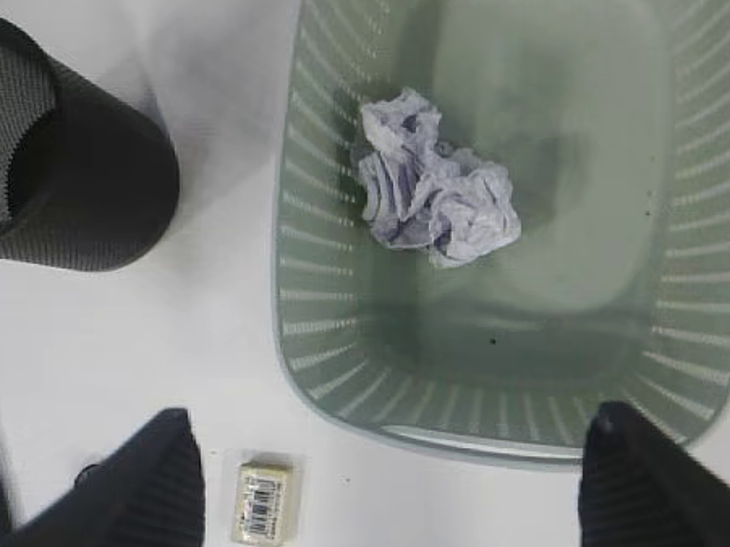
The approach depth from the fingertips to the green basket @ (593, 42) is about 0.248 m.
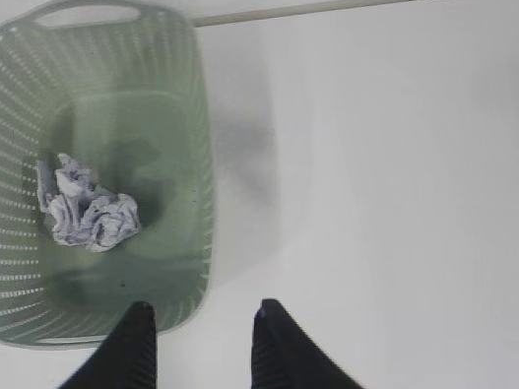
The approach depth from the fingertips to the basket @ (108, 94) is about 0.300 m.
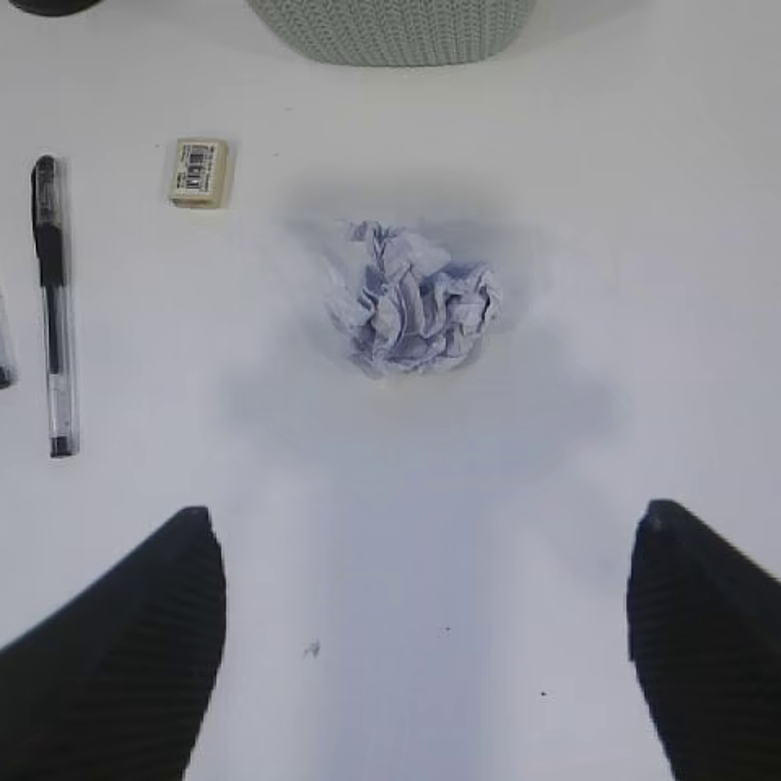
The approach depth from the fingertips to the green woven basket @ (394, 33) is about 0.280 m.
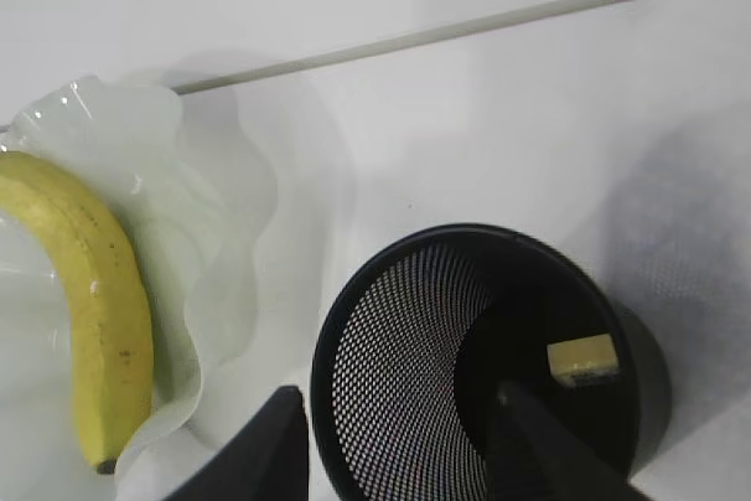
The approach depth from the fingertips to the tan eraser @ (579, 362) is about 0.073 m.
